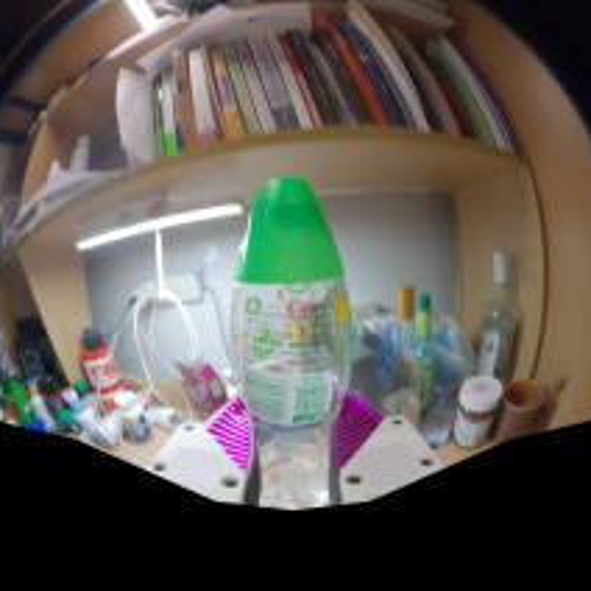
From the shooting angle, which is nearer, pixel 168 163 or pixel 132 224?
pixel 168 163

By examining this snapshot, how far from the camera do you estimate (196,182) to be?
27.3cm

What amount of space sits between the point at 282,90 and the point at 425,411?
594mm

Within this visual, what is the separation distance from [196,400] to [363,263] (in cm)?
50.5

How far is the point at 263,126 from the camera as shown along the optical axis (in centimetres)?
24.5

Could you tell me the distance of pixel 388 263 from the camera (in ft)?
1.956

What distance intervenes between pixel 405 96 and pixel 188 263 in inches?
23.58

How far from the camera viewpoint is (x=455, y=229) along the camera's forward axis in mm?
507

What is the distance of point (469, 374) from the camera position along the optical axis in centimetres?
37.4

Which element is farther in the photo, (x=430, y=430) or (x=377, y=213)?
(x=377, y=213)

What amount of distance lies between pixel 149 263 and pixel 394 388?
660mm

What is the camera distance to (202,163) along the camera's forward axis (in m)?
0.219

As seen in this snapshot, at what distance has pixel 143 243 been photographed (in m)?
0.582

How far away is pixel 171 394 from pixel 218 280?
0.316 meters

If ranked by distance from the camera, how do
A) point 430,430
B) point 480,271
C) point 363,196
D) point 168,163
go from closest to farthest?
point 168,163 → point 430,430 → point 480,271 → point 363,196

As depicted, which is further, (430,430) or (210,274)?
(210,274)

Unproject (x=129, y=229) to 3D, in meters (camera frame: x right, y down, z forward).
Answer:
(-0.246, -0.095, 0.290)

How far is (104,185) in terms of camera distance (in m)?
0.202

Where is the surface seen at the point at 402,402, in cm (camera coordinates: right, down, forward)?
(16.7, 16.8, 32.7)

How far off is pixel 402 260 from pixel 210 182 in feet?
1.657

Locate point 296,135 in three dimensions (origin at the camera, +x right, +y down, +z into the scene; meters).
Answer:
(0.002, -0.158, 0.203)

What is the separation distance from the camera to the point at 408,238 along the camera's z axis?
58.6 centimetres

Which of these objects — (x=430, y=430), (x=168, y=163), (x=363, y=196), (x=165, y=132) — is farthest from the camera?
(x=363, y=196)
